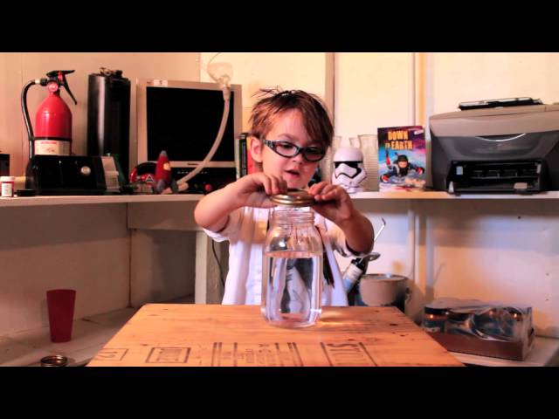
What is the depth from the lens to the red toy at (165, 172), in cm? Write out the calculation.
Edge pixels: (164, 150), (166, 192)
Real size parallel to the image plane ≈ 15.5 cm
Apparent size = √((166 − 164)² + (192 − 150)²) = 42 px
Focal length ≈ 510 px
Depth = focal length × real size ÷ apparent size = 510 × 15.5 ÷ 42 = 188.2 cm
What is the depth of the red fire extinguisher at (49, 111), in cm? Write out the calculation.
Edge pixels: (49, 71), (55, 155)
Real size parallel to the image plane ≈ 27.2 cm
Apparent size = √((55 − 49)² + (155 − 71)²) = 84 px
Depth = focal length × real size ÷ apparent size = 510 × 27.2 ÷ 84 = 165.1 cm
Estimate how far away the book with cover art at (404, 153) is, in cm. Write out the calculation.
Edge pixels: (401, 126), (401, 188)
Real size parallel to the image plane ≈ 22.2 cm
Apparent size = 188 − 126 = 62 px
Depth = focal length × real size ÷ apparent size = 510 × 22.2 ÷ 62 = 182.6 cm
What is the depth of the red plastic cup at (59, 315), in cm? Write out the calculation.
Edge pixels: (60, 288), (60, 343)
Real size parallel to the image plane ≈ 17.8 cm
Apparent size = 343 − 288 = 55 px
Depth = focal length × real size ÷ apparent size = 510 × 17.8 ÷ 55 = 165.1 cm
